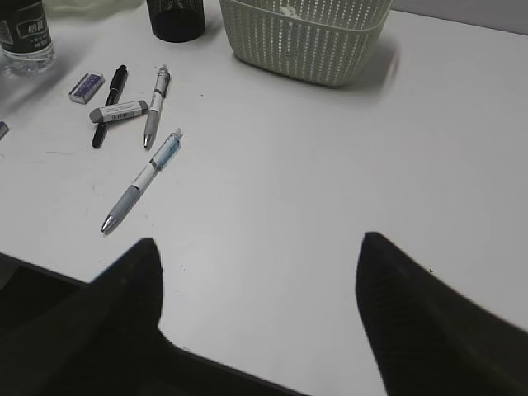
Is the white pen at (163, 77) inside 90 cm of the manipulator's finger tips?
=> yes
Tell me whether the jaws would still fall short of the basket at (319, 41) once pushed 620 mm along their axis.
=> no
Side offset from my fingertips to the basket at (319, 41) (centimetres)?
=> right: 7.3
